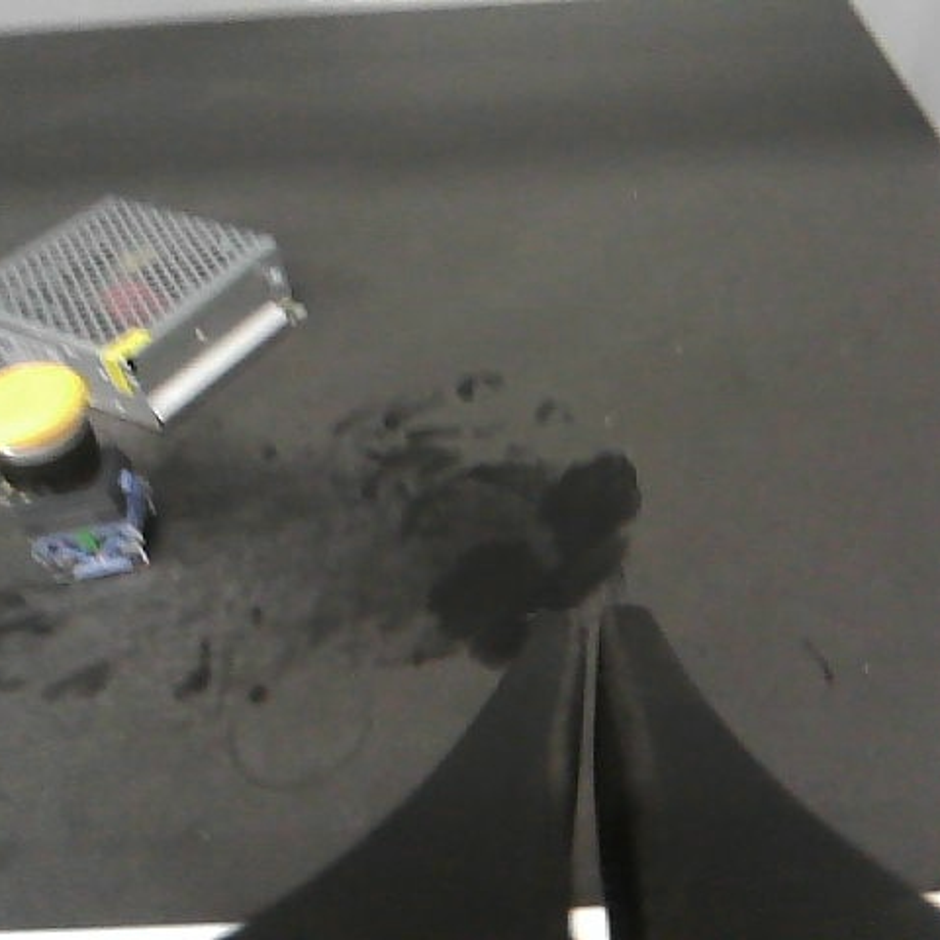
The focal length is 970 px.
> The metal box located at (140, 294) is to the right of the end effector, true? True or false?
false
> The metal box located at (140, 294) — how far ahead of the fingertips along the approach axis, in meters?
0.326 m
